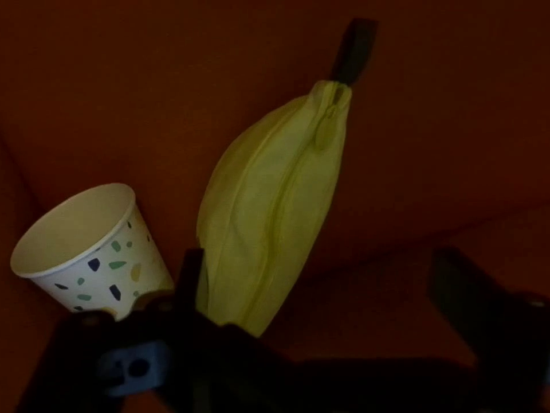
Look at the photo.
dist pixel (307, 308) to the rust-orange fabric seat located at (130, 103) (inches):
8.5
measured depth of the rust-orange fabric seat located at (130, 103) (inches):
11.5
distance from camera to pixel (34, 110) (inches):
11.1
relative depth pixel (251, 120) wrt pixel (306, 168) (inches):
2.1
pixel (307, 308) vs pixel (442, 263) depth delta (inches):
7.9
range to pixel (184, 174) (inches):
12.6
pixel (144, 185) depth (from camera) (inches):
12.5
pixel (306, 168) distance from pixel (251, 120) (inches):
3.0
